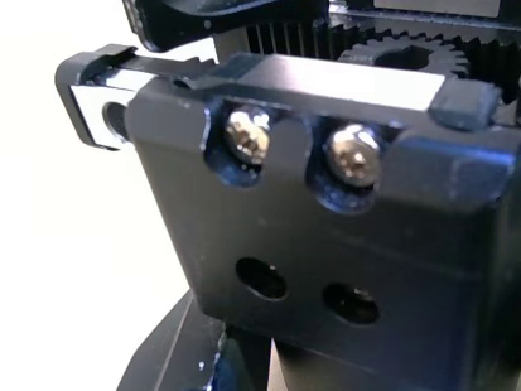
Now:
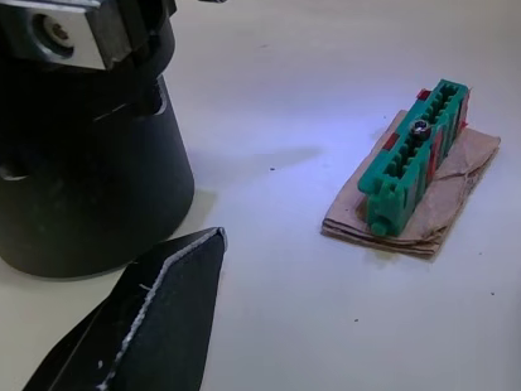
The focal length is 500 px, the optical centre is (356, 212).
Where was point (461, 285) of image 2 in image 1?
out of view
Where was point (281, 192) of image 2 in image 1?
out of view
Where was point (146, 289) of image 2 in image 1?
on the gripper
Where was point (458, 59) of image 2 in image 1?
out of view
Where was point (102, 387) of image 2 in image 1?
on the gripper
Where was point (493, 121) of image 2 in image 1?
out of view
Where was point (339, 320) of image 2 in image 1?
out of view
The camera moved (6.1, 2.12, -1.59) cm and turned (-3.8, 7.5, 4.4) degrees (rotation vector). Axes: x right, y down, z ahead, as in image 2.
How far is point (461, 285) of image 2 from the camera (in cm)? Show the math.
Same point in image 1: out of view, so can't triangulate
Depth by eye ~ 10.3 cm
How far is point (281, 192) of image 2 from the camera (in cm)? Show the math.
Same point in image 1: out of view, so can't triangulate
Depth by eye ~ 12.2 cm
